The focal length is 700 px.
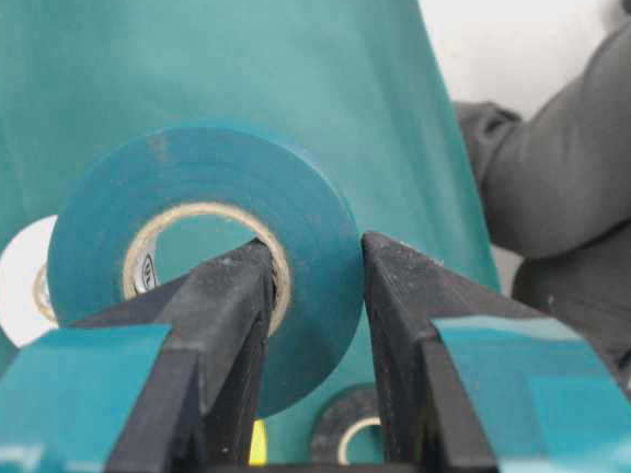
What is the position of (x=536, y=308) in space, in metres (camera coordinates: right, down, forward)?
(0.225, 0.073, 0.713)

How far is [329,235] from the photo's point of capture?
14.9cm

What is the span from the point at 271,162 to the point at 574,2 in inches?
43.93

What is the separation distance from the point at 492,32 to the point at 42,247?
3.017 feet

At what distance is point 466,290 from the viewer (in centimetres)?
11.7

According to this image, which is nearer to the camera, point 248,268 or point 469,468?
point 469,468

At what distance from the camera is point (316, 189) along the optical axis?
145mm

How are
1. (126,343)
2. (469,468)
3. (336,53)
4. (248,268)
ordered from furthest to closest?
(336,53), (248,268), (126,343), (469,468)

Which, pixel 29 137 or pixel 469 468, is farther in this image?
pixel 29 137

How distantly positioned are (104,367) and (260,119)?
0.986 feet

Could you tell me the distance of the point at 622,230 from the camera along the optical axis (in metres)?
0.653

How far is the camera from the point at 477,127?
68.7 cm

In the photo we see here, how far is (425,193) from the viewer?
382mm

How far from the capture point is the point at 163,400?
0.082m

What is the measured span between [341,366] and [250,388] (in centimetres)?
24.9

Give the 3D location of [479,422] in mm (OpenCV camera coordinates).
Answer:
(18, 20, 75)

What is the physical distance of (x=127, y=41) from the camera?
1.223 ft

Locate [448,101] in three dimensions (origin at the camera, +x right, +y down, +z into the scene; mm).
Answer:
(73, -74, 383)

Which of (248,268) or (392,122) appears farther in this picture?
(392,122)

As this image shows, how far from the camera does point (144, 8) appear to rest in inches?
14.70

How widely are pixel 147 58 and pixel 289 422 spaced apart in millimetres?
210

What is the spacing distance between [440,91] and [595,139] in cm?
28.1

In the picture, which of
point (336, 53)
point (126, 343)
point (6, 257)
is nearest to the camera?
point (126, 343)
